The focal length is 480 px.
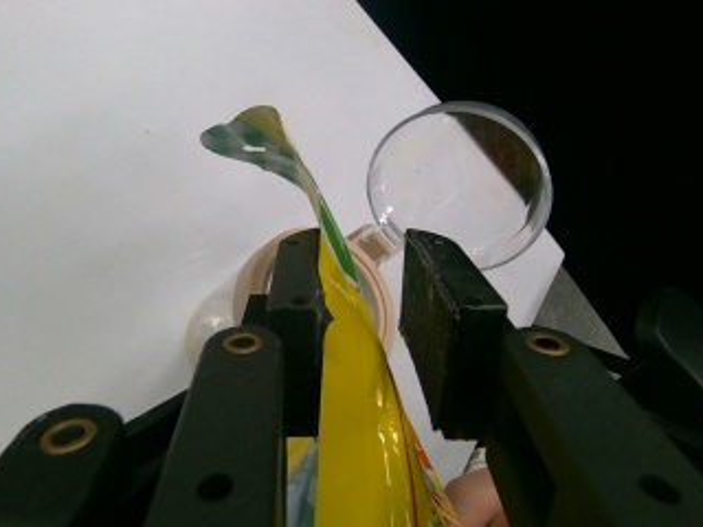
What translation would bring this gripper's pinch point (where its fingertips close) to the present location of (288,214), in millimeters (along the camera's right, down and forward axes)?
(-47, -38, 230)

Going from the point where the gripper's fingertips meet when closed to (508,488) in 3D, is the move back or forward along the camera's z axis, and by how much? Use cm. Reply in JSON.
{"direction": "back", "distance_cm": 3.8}

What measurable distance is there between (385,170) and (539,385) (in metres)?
0.163

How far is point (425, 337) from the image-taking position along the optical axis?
0.097 meters

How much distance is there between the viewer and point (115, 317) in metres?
0.252

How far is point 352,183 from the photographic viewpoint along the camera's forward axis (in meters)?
0.388

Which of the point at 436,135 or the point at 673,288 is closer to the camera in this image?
the point at 436,135

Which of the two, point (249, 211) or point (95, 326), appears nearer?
point (95, 326)

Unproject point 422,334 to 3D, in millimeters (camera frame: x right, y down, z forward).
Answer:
(14, 14, 98)

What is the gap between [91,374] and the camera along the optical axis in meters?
0.236

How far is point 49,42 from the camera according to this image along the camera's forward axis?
282mm

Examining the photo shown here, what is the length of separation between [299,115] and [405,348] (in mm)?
200

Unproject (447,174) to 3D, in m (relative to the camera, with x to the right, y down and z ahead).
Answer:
(0.042, -0.040, 0.218)

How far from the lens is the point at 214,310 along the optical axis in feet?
0.937

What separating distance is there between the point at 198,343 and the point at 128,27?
22.5 centimetres

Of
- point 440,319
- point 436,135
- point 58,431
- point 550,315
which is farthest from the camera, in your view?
point 550,315

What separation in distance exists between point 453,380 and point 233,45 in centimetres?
35.9

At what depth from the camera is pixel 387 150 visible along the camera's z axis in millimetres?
212

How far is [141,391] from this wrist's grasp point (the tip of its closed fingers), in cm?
18.9

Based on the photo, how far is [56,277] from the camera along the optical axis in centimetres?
24.1

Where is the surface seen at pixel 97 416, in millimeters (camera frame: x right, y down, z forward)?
(-33, 20, 59)

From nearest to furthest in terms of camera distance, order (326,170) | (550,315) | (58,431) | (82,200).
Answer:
(58,431) < (82,200) < (326,170) < (550,315)

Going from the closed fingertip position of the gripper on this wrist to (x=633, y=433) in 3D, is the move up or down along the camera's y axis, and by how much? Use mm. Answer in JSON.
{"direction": "down", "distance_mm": 18}

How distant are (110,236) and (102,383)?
83mm

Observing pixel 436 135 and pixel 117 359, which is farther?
pixel 117 359

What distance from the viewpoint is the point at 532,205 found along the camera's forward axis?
0.677ft

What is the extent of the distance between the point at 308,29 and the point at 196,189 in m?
0.207
